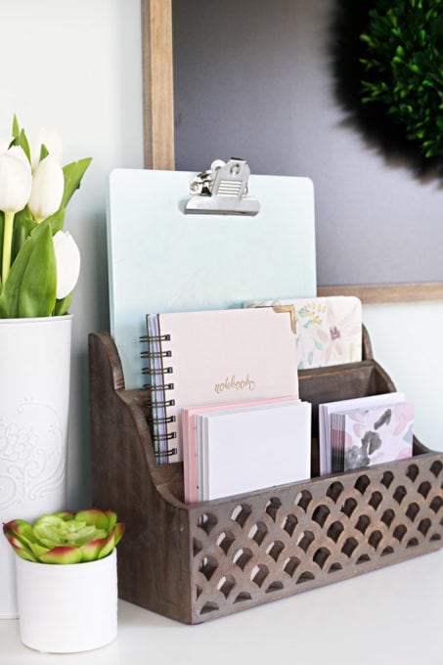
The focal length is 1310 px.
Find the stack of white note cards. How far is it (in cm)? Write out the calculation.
Location: (244, 447)
Endpoints: (185, 463), (310, 430)
Apparent size = √((310 − 185)² + (463 − 430)²) = 129 px
Physical size ≈ 12.6 cm
Depth = focal length × physical size / apparent size = 1310 × 12.6 / 129 = 128.0 cm
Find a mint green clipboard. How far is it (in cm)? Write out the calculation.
Location: (200, 251)
Endpoints: (109, 275), (314, 224)
Apparent size = √((314 − 109)² + (275 − 224)²) = 211 px
Physical size ≈ 22.6 cm
Depth = focal length × physical size / apparent size = 1310 × 22.6 / 211 = 140.3 cm
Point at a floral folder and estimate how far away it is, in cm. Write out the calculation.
Location: (325, 329)
Endpoints: (247, 302), (361, 346)
Apparent size = √((361 − 247)² + (346 − 302)²) = 122 px
Physical size ≈ 13.6 cm
Depth = focal length × physical size / apparent size = 1310 × 13.6 / 122 = 146.0 cm
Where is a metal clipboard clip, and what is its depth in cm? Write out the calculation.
Location: (223, 191)
Endpoints: (187, 202), (246, 184)
Apparent size = √((246 − 187)² + (202 − 184)²) = 62 px
Physical size ≈ 6.7 cm
Depth = focal length × physical size / apparent size = 1310 × 6.7 / 62 = 141.6 cm
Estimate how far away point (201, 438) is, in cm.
126.5
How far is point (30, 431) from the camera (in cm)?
124.0
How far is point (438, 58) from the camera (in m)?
1.607
